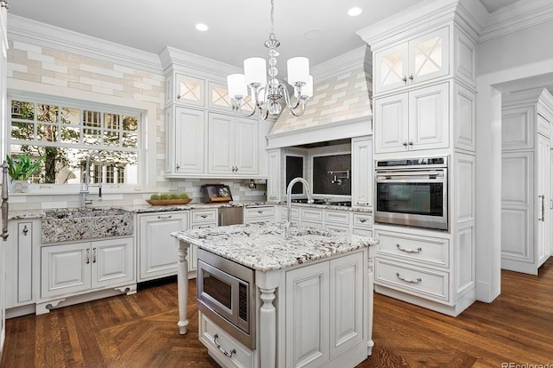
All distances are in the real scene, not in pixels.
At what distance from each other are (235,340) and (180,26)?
3206mm

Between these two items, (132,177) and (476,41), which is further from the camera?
(132,177)

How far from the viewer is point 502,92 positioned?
10.8 ft

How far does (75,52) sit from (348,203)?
395 cm

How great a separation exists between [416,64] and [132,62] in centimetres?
346

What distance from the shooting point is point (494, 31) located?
3093 millimetres

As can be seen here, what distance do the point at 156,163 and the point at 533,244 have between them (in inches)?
206

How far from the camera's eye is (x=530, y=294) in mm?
3402

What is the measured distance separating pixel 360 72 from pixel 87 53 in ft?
11.1

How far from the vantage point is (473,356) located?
7.19 ft

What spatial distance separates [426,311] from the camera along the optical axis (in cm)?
297

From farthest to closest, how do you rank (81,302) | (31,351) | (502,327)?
1. (81,302)
2. (502,327)
3. (31,351)

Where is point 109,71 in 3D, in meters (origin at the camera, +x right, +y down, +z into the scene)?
(-2.12, -1.43, 3.87)

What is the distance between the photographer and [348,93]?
3.98 metres

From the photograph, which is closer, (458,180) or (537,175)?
(458,180)

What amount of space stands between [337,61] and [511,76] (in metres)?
2.00

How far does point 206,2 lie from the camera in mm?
2912

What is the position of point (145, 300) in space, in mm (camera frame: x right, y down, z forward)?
(-1387, 1237, 3216)

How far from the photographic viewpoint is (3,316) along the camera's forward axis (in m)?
2.27

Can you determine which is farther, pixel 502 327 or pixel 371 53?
pixel 371 53

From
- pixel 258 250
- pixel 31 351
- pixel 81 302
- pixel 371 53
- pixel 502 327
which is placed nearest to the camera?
pixel 258 250

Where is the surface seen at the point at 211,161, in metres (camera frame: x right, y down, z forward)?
(-0.95, -0.33, 4.42)

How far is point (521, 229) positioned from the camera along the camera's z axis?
425cm
